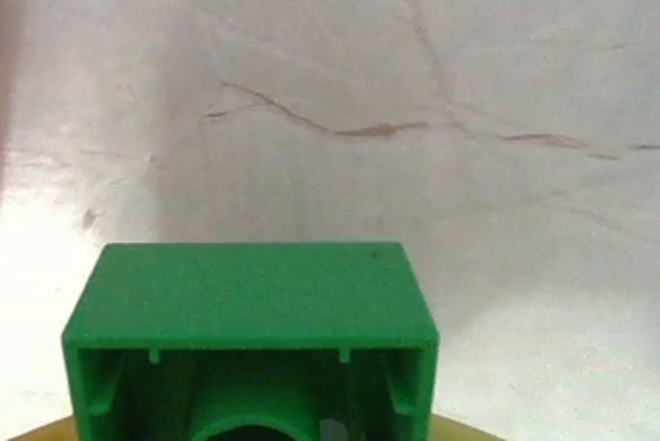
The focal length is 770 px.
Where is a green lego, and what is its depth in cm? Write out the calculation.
Position in the image: (251, 379)
Edges: (80, 437), (426, 437)
Size in pixels = 426 - 80 = 346 px
Real size ≈ 3.0 cm
Depth = focal length * real size / size in pixels = 770 * 3.0 / 346 = 6.7 cm
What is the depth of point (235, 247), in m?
0.080
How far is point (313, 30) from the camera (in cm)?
10.5
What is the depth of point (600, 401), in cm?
12.2
